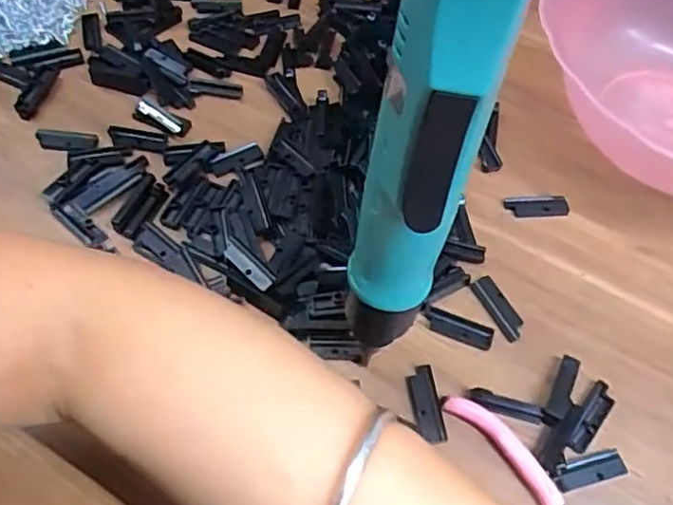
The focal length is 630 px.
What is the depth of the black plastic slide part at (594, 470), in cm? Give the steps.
Edges: (553, 480), (623, 460)
True span ≈ 3.3 cm
Apparent span = √((623 - 553)² + (480 - 460)²) = 73 px
Distance from the camera = focal length · true span / apparent span = 630 · 3.3 / 73 = 28.5 cm
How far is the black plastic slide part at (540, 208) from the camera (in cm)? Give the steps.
Edges: (504, 208), (569, 205)
True span ≈ 3.8 cm
Apparent span = √((569 - 504)² + (208 - 205)²) = 65 px
Distance from the camera = focal length · true span / apparent span = 630 · 3.8 / 65 = 36.8 cm
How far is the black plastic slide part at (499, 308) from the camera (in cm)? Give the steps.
Edges: (476, 279), (519, 336)
True span ≈ 3.8 cm
Apparent span = √((519 - 476)² + (336 - 279)²) = 71 px
Distance from the camera = focal length · true span / apparent span = 630 · 3.8 / 71 = 33.7 cm
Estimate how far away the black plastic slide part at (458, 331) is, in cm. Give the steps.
Edges: (422, 313), (492, 341)
True span ≈ 3.8 cm
Apparent span = √((492 - 422)² + (341 - 313)²) = 75 px
Distance from the camera = focal length · true span / apparent span = 630 · 3.8 / 75 = 31.9 cm
